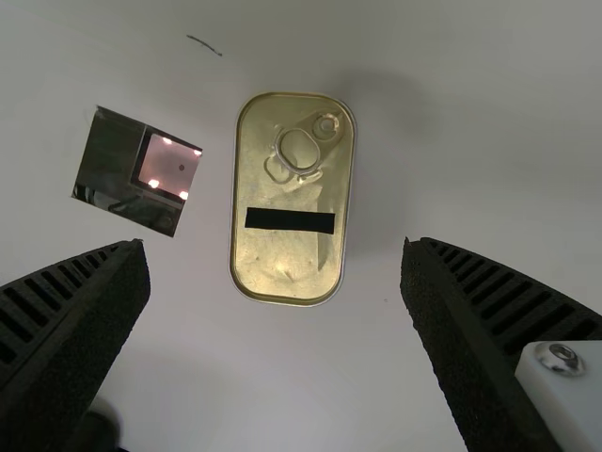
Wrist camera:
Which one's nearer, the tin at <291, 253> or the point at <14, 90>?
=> tin at <291, 253>
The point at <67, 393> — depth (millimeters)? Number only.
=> 71
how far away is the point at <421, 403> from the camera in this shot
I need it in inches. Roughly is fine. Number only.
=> 9
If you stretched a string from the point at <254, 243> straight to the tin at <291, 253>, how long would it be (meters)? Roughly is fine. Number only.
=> 0.02
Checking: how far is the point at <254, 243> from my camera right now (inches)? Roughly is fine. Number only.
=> 7
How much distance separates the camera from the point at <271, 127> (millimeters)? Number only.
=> 170
